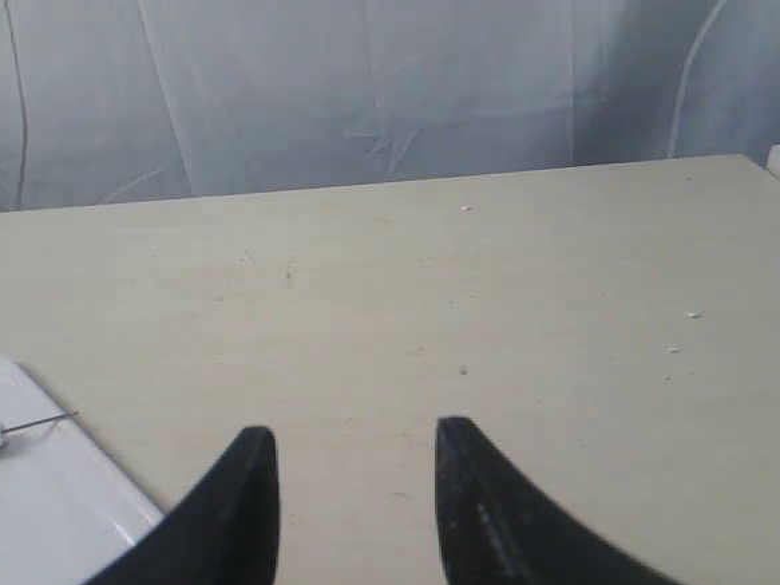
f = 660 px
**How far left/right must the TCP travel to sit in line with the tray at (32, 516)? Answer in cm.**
left 16.7 cm

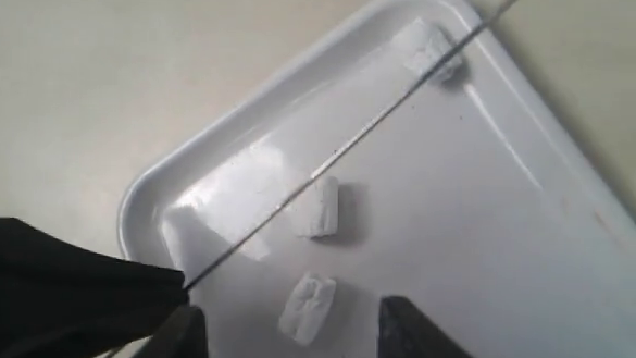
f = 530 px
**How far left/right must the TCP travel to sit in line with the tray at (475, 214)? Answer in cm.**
right 7.5 cm

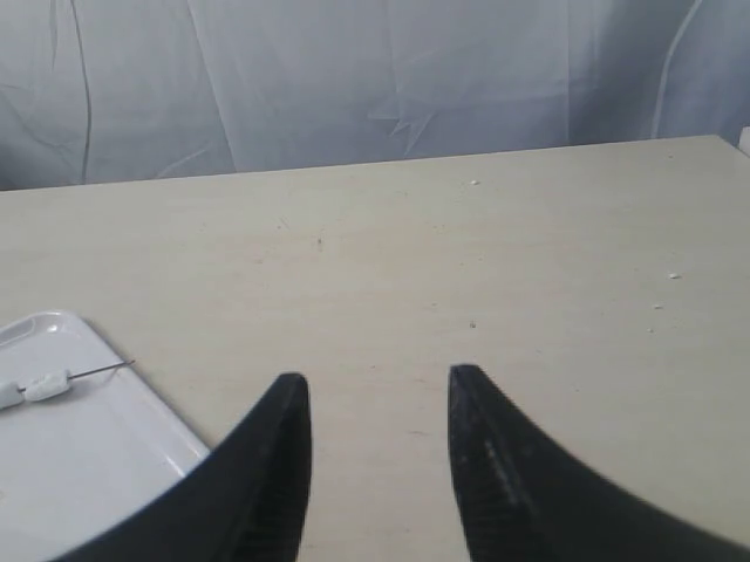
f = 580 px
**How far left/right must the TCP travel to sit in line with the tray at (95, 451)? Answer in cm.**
left 16.7 cm

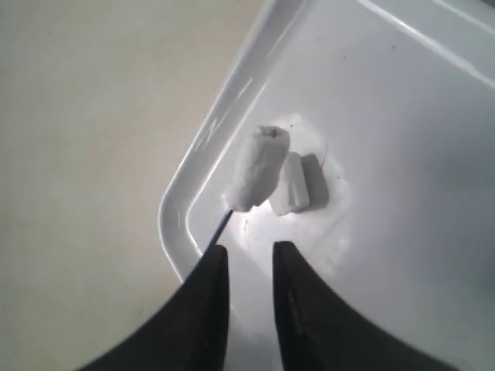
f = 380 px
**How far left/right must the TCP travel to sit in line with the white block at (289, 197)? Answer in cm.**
right 1.8 cm

